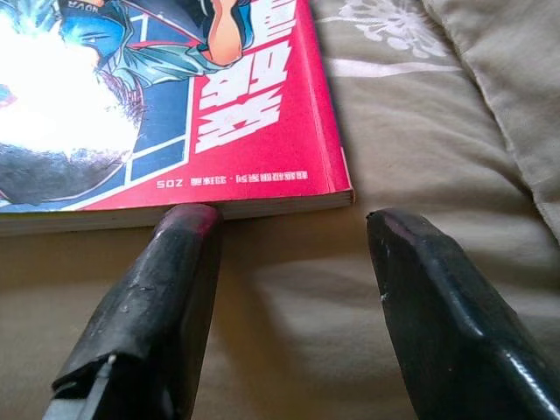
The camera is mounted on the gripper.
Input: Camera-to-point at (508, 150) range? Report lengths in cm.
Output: roughly 12.4 centimetres
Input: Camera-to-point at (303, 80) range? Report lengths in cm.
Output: roughly 13.4 centimetres
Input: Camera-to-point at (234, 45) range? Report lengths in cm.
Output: roughly 14.2 centimetres
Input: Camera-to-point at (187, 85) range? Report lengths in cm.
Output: roughly 13.0 centimetres
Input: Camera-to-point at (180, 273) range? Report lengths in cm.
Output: roughly 6.2 centimetres
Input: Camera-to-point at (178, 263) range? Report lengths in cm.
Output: roughly 6.4 centimetres
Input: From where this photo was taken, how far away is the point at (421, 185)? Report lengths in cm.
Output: roughly 11.9 centimetres
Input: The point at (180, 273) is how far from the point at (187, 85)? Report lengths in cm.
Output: roughly 9.0 centimetres
